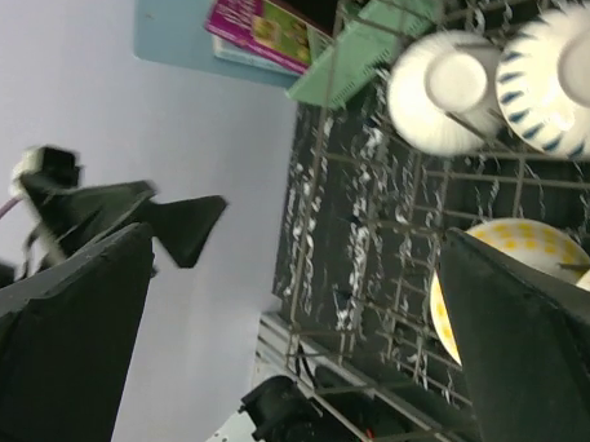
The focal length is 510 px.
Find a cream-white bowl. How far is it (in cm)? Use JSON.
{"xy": [568, 62], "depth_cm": 33.1}
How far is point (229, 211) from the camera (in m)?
0.882
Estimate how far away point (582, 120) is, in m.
0.333
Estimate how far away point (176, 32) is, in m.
0.697
